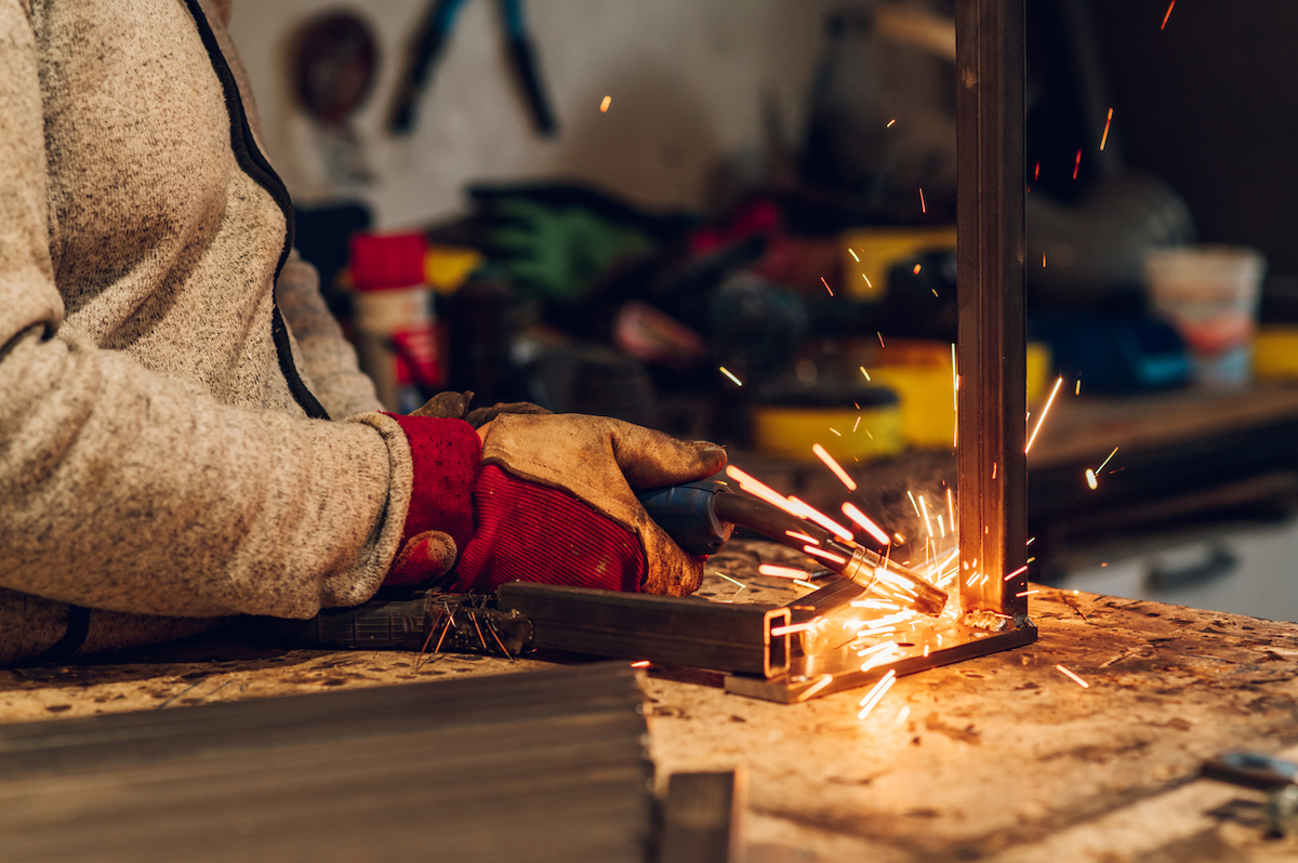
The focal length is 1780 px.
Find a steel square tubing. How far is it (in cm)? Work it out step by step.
Position in the image: (653, 628)
Opposite edges: (498, 605), (787, 647)
Span in the image = √((787 − 498)² + (647 − 605)²) = 292 px
Real span ≈ 16.4 cm
Distance = focal length × real span / span in the image = 1780 × 16.4 / 292 = 100.0 cm
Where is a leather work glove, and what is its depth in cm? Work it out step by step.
Position in the image: (578, 505)
Opposite edges: (474, 510), (723, 466)
Span in the image = √((723 − 474)² + (510 − 466)²) = 253 px
Real span ≈ 15.1 cm
Distance = focal length × real span / span in the image = 1780 × 15.1 / 253 = 106.2 cm
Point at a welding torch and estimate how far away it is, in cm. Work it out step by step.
Position in the image: (729, 510)
Opposite edges: (638, 492), (945, 596)
Span in the image = √((945 − 638)² + (596 − 492)²) = 324 px
Real span ≈ 19.4 cm
Distance = focal length × real span / span in the image = 1780 × 19.4 / 324 = 106.6 cm
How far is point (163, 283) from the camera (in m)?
1.057
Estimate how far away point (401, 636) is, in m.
1.047
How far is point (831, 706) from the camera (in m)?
0.955
